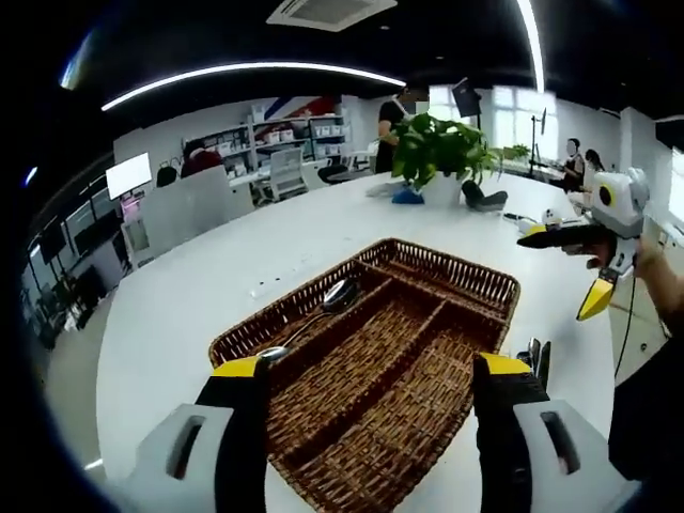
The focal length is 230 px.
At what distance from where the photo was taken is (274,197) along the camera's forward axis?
7.578 feet

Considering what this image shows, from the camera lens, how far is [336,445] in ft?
0.51

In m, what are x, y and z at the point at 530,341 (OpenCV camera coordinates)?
(0.224, 0.105, 0.229)

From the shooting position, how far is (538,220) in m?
0.58

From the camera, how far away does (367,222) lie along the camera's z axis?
24.58 inches

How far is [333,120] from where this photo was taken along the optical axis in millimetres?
4379

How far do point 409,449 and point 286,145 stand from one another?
466.2 cm

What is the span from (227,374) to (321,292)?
0.801 ft

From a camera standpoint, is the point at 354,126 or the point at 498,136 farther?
the point at 354,126

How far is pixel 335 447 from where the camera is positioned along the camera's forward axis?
0.506 ft

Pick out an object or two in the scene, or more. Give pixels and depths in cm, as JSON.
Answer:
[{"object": "leafy green potted plant", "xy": [440, 149], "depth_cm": 54.8}]

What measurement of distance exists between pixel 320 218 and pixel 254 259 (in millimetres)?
267

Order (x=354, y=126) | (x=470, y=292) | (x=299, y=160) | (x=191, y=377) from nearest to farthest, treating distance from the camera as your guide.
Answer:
(x=191, y=377), (x=470, y=292), (x=299, y=160), (x=354, y=126)

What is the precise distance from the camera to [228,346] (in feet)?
0.75

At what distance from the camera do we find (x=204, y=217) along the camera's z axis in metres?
0.81

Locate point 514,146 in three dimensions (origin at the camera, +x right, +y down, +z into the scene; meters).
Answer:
(2.524, -1.942, 2.787)

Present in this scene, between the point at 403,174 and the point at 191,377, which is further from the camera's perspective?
the point at 403,174

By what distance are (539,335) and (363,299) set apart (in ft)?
0.84
